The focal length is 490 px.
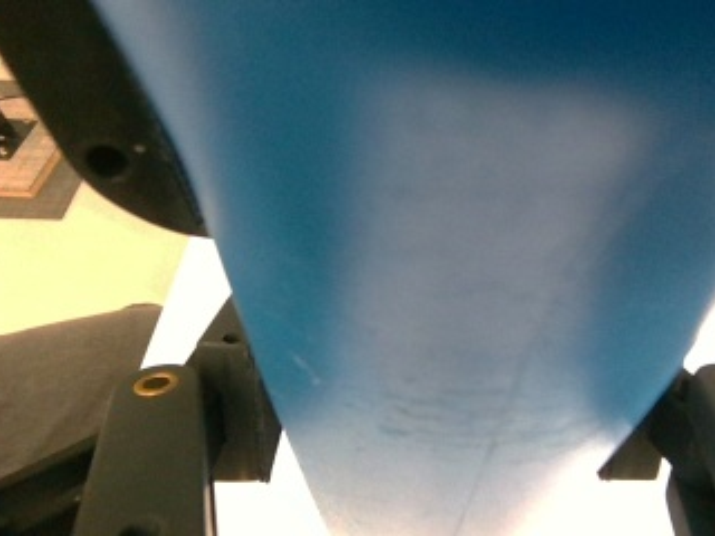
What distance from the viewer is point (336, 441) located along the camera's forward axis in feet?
0.23

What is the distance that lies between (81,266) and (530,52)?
50.72 inches

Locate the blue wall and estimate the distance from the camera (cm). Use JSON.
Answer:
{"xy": [479, 257], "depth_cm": 4.0}

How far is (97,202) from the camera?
49.80 inches

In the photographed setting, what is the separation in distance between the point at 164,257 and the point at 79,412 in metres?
0.84

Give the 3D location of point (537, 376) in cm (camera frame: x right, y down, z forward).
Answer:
(2.0, 1.2, 5.2)

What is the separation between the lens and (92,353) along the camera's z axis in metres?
0.38

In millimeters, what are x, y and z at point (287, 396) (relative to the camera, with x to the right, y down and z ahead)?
(-10, 18, 69)

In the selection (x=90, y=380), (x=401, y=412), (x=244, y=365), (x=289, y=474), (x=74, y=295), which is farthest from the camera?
(x=74, y=295)

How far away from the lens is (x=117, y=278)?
111.8 centimetres

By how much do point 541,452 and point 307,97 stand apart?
57 millimetres

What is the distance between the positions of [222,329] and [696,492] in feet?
0.26

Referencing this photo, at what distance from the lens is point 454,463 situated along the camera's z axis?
6.8cm

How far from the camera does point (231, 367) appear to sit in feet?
0.27

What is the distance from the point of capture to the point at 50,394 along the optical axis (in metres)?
0.36

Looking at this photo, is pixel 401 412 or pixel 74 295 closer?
pixel 401 412

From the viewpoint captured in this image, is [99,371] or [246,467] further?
[99,371]

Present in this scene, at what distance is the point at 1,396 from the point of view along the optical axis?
356mm
